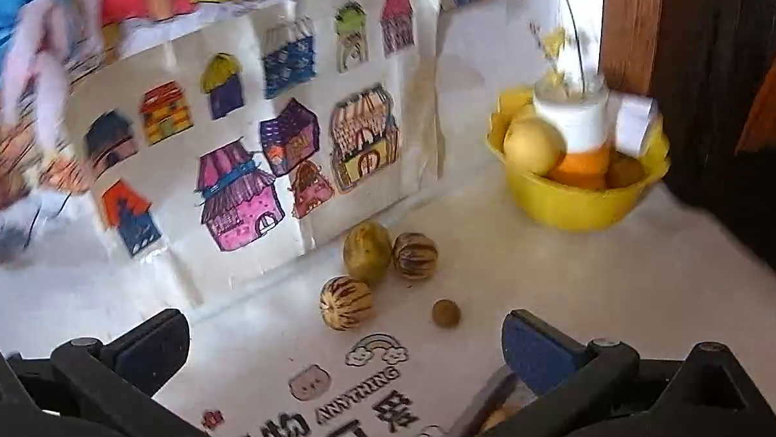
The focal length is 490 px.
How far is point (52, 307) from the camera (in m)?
0.400
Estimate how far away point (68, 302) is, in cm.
40.8
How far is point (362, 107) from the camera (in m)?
0.468
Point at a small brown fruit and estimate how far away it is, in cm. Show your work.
Pixel: (413, 249)
Endpoints: (415, 232), (415, 280)
Size in pixels = 280 − 232 = 48 px
Actual size ≈ 4.8 cm
Depth = focal length × actual size / size in pixels = 490 × 4.8 / 48 = 49.0 cm
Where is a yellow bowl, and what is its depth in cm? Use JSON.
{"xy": [579, 210], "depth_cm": 46.5}
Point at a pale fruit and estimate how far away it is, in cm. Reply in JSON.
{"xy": [532, 146], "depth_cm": 44.2}
